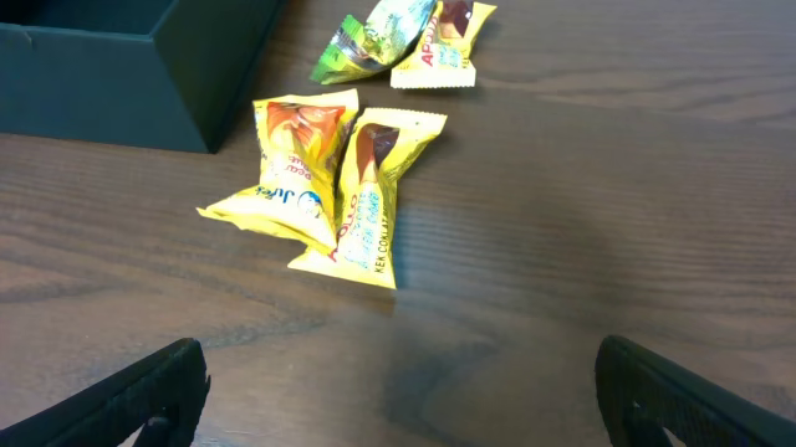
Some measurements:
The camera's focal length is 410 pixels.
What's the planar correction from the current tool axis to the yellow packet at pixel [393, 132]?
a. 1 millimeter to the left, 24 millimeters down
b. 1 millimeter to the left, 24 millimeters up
b
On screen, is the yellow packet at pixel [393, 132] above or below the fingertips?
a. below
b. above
b
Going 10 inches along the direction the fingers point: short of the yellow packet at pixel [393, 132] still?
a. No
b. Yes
a
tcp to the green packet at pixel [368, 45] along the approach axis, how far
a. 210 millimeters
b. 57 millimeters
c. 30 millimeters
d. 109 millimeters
a
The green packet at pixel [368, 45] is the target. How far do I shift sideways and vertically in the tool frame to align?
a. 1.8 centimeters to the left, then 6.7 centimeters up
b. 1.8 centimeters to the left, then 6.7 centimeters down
a
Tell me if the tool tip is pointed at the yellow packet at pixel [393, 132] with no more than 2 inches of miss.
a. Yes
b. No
a
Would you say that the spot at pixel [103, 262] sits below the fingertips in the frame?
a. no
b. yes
a
